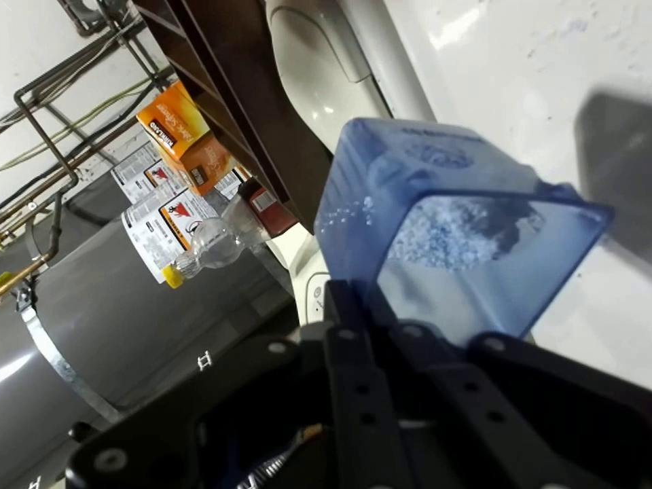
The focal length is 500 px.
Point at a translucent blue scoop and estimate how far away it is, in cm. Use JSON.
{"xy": [424, 160], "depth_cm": 14.4}
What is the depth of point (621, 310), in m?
0.254
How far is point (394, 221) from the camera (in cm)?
13.4
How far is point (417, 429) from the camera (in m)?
0.096
